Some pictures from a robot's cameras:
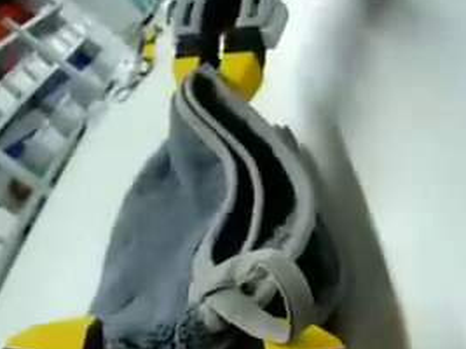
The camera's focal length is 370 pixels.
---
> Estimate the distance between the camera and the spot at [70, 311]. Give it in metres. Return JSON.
{"value_m": 0.40}
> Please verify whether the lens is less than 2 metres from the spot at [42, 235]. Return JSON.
{"value": true}
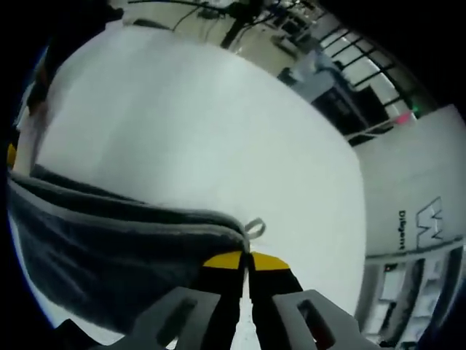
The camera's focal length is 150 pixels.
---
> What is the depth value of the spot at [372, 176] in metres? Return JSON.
{"value_m": 1.72}
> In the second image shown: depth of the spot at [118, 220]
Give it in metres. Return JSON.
{"value_m": 0.12}
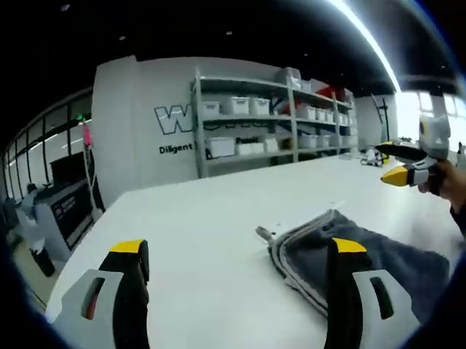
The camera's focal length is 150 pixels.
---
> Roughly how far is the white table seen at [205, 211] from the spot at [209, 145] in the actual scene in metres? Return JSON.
{"value_m": 1.87}
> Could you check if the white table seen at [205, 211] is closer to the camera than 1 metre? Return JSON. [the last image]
{"value": true}
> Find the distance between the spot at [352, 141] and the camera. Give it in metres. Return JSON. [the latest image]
{"value_m": 3.61}
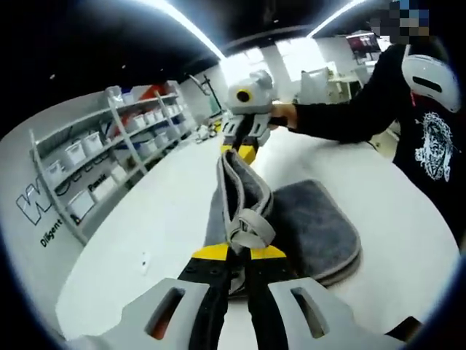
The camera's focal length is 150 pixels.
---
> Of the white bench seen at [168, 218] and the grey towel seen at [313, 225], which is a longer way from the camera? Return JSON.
{"value": "white bench"}
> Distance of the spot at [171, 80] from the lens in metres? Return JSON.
{"value_m": 4.30}
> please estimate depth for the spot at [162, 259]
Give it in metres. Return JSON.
{"value_m": 0.27}
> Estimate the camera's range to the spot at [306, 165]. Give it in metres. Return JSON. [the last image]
{"value_m": 0.37}
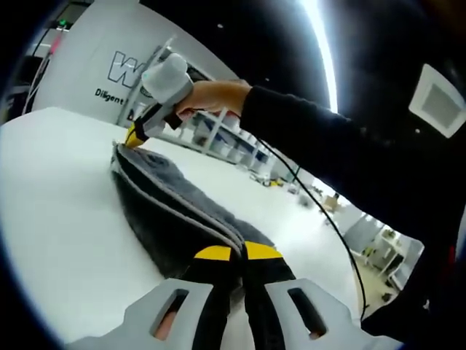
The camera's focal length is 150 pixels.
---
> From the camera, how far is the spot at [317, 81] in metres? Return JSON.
{"value_m": 2.31}
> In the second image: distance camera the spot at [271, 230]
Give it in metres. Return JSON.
{"value_m": 0.24}
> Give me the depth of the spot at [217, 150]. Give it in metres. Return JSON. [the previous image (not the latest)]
{"value_m": 0.78}
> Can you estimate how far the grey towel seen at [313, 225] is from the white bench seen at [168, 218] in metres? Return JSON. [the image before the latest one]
{"value_m": 0.38}
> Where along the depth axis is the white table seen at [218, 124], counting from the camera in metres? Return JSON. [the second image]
{"value_m": 0.24}
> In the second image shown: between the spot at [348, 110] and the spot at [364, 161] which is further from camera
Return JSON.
{"value": "spot at [364, 161]"}
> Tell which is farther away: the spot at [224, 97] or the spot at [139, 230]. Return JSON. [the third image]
{"value": "spot at [224, 97]"}
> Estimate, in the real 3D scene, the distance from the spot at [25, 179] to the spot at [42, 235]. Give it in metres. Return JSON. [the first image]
{"value_m": 1.77}
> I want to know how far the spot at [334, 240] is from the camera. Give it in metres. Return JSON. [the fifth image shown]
{"value_m": 0.49}
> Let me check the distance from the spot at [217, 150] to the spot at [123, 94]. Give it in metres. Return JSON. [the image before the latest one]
{"value_m": 2.75}
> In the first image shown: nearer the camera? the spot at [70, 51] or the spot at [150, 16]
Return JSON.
{"value": "spot at [150, 16]"}
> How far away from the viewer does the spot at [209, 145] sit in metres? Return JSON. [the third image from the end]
{"value_m": 2.21}
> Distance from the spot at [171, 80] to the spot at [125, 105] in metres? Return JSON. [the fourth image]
{"value_m": 3.08}
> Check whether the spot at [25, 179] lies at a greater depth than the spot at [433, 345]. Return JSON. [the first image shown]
{"value": true}
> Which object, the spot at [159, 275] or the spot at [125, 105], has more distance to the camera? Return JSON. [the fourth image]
{"value": "spot at [125, 105]"}
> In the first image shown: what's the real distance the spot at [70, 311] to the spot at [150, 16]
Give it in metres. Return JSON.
{"value_m": 2.00}
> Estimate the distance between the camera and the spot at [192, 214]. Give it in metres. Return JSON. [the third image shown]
{"value_m": 0.42}
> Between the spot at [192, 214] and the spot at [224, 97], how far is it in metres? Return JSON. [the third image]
{"value_m": 2.48}
